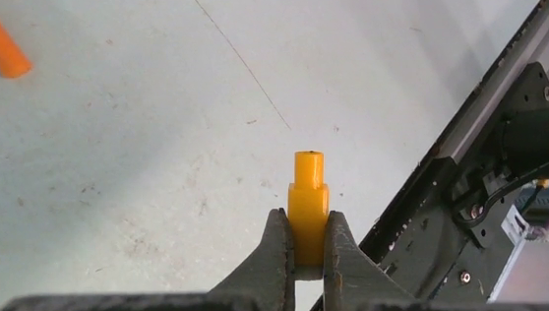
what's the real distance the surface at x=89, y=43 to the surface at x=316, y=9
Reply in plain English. 145 mm
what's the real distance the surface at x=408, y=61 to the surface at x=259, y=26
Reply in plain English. 131 mm
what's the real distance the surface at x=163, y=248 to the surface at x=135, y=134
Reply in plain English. 61 mm
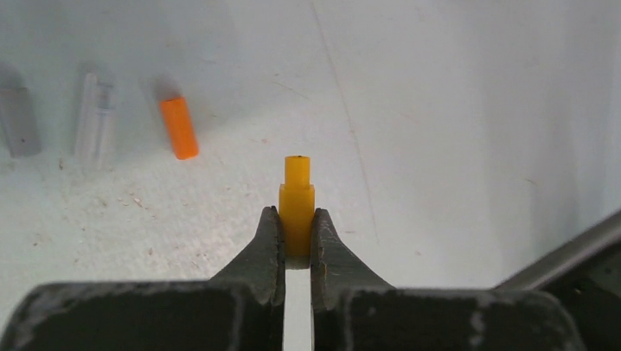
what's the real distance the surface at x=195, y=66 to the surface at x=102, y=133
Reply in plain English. 56 mm
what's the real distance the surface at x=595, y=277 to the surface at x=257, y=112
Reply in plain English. 357 mm
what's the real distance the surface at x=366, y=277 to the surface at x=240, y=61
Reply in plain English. 149 mm
